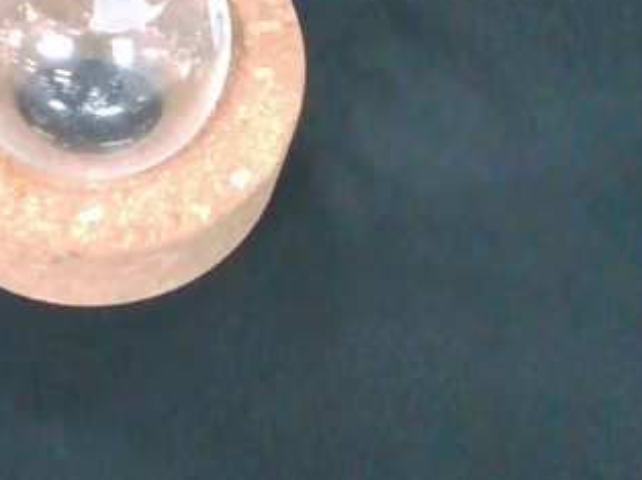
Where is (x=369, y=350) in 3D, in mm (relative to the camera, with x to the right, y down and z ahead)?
(9, 22, 243)

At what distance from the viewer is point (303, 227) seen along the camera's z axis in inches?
9.86

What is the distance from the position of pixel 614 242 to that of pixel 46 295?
0.116m

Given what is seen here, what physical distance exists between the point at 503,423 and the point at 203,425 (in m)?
0.058

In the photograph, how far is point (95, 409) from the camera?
0.228 m

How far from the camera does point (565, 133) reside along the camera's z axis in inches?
10.62

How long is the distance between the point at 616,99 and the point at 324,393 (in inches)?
3.67

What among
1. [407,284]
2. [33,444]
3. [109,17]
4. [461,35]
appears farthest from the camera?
[461,35]

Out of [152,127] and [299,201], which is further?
[299,201]

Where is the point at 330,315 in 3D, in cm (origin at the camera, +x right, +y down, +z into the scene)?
(0.2, 1.5, 24.4)

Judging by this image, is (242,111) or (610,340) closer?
(242,111)

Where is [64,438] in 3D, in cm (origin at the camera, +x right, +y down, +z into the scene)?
(-4.7, 3.7, 22.5)

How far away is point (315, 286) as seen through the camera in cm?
24.6

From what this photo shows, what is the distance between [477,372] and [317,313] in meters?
0.033

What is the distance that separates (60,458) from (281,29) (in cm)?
9.0

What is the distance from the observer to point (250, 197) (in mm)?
224

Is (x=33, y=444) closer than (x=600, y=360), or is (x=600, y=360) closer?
(x=33, y=444)

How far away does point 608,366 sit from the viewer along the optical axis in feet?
0.824

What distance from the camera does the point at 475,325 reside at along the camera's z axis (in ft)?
0.818

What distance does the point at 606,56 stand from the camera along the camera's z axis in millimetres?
279

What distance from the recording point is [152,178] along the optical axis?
0.718 feet

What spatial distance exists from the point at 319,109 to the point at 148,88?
0.054 m

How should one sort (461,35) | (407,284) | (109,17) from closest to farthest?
(109,17)
(407,284)
(461,35)
